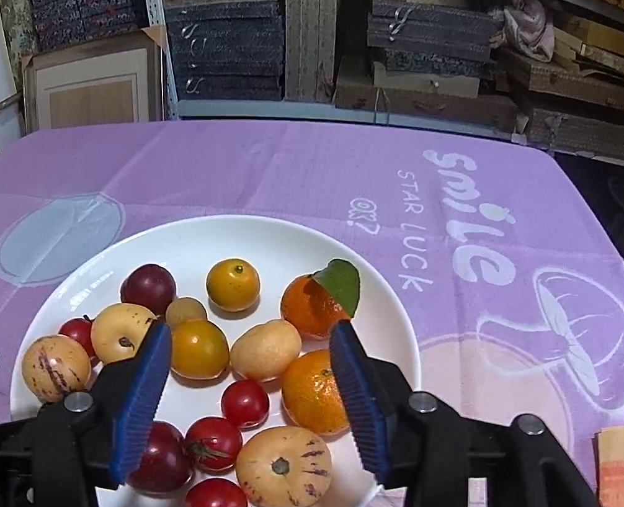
1. How far away from the viewer does the leafy mandarin at pixel (313,308) sit? Roughly is fine. Answer in a sentence.
Seen from the camera, the leafy mandarin at pixel (313,308) lies at a depth of 223mm.
2. Which is at a greater distance from the camera, the spot at (454,337) or the small cherry tomato at pixel (245,402)? Answer in a sentence.
Between the spot at (454,337) and the small cherry tomato at pixel (245,402), the greater distance from the camera belongs to the spot at (454,337).
3. i need the depth for the spot at (289,324)
Roughly is fine. Answer in a sentence.
The distance from the camera to the spot at (289,324) is 217mm.
4. What distance separates the spot at (127,436) from the camera? Roughly is fine. Answer in a sentence.
In this image, the depth of the spot at (127,436) is roughly 69mm.
5. Which is farther away in this picture, the spot at (64,246) or the spot at (226,484)? Answer in a sentence.
Seen from the camera, of the spot at (64,246) and the spot at (226,484) the further one is the spot at (64,246).
6. Check whether the distance from the camera to the spot at (142,21) exceeds 500mm. Return a boolean.
True
